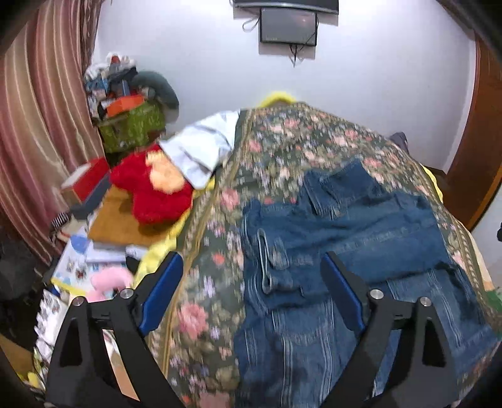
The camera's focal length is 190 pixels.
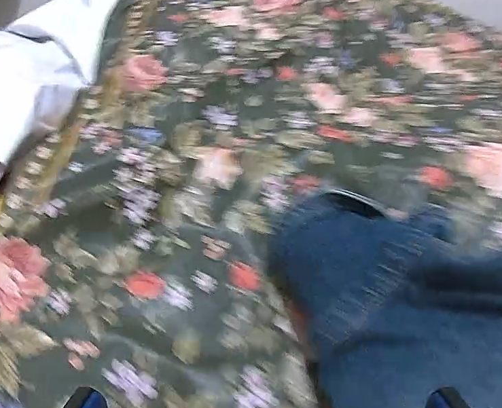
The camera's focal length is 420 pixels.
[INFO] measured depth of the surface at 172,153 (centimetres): 33.6
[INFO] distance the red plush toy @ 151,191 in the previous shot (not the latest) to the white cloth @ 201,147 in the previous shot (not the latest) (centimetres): 23.2
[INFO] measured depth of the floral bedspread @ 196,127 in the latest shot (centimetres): 35.9
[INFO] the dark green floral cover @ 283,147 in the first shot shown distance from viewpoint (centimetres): 60.4
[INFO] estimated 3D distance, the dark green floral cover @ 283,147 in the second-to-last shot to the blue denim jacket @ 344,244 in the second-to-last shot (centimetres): 37.8
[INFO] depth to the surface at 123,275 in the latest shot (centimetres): 24.8
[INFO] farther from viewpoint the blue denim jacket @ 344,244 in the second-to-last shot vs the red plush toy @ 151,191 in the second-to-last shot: red plush toy
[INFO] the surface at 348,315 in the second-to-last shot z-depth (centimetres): 6.9
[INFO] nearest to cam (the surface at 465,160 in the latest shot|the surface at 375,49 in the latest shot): surface at 465,160 in the latest shot
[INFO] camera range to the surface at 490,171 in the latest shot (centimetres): 27.3
